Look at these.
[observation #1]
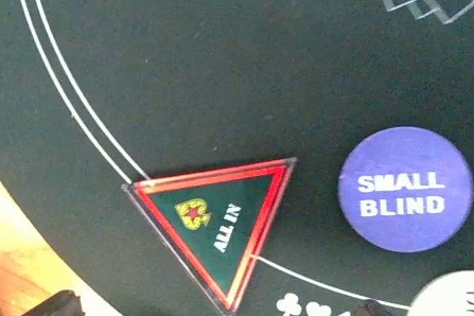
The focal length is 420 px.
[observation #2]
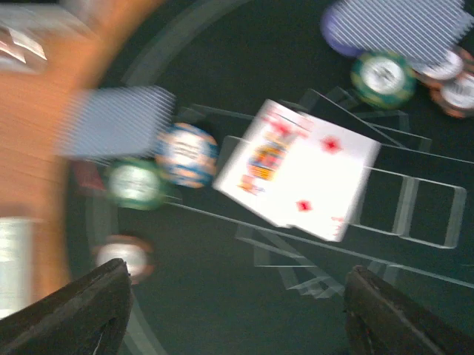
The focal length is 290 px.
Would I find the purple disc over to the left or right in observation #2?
right
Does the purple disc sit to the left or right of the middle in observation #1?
right
